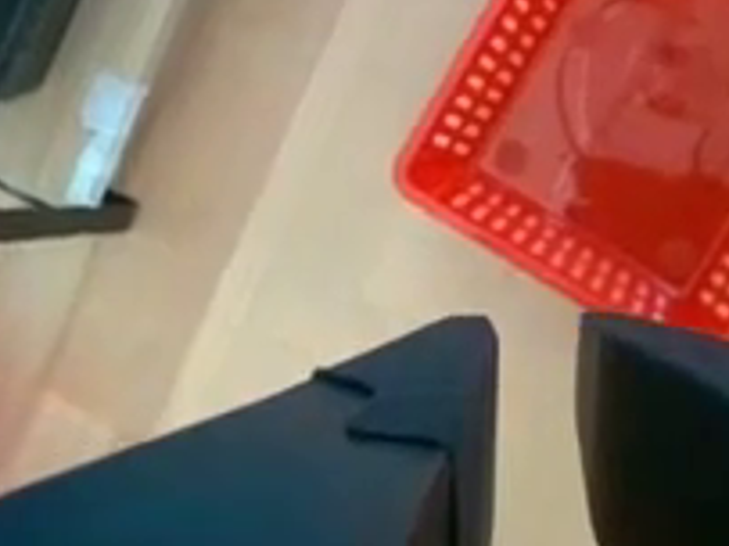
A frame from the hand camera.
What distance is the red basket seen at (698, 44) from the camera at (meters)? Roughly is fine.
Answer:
0.40 meters
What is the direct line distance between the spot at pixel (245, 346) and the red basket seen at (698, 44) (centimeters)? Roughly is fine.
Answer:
20 centimeters
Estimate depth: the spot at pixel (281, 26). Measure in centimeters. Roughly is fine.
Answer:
43 centimeters
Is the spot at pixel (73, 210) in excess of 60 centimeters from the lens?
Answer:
no
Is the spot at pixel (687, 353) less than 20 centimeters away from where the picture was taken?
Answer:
yes
